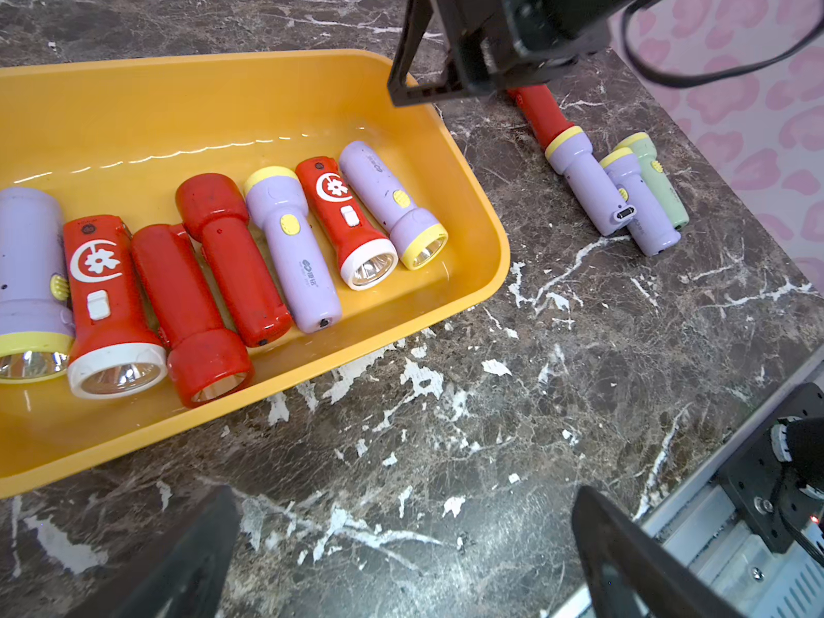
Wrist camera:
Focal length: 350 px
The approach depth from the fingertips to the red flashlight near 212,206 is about 18.9 cm.
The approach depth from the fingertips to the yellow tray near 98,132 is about 23.0 cm.
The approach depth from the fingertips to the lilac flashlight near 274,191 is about 21.1 cm.
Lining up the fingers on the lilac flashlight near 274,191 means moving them 9.8 cm to the left and 4.0 cm up.
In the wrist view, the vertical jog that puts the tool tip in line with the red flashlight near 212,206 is 3.5 cm up.
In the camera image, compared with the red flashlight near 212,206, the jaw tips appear lower.
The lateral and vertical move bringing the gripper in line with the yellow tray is 23.2 cm to the left and 7.8 cm up.
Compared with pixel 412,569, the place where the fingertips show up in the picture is higher.
